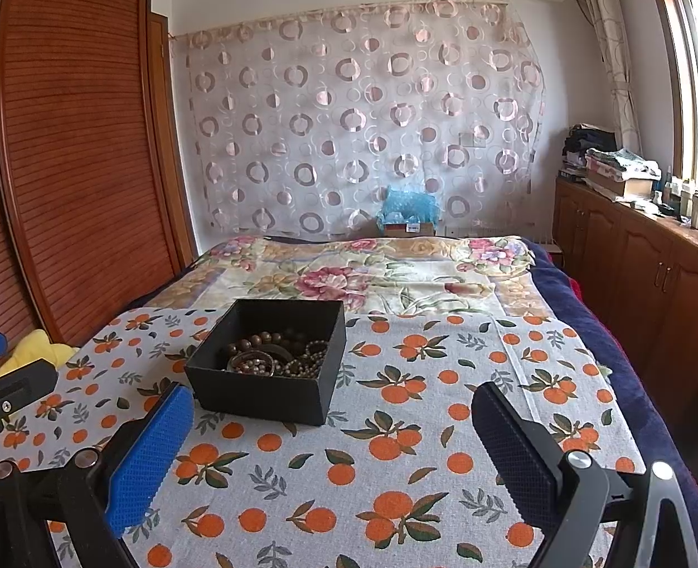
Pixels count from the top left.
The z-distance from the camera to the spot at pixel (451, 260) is 1298 mm.
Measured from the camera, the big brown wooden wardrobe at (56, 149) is 678 mm away.
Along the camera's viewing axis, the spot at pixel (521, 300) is 990 mm out.
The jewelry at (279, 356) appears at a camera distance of 355 mm.
